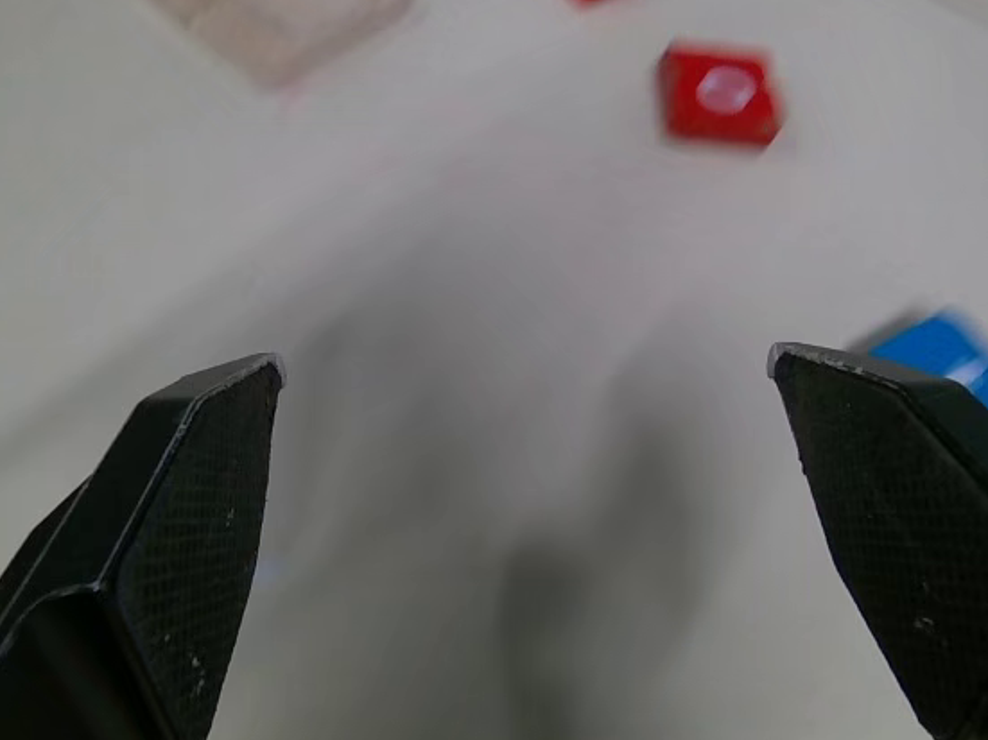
The red block seen at x=719, y=95 — depth? Roughly is fine. Answer in a sentence.
=> It's roughly 8 inches from the lens.
